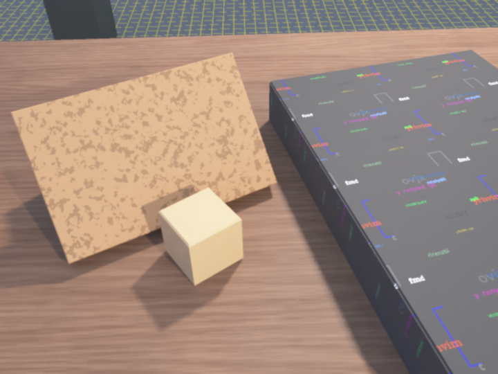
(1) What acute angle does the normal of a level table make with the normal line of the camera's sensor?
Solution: 49°
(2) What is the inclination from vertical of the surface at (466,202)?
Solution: 90°
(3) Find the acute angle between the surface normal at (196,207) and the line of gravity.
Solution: 0°
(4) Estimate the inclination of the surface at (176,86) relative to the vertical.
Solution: 40°
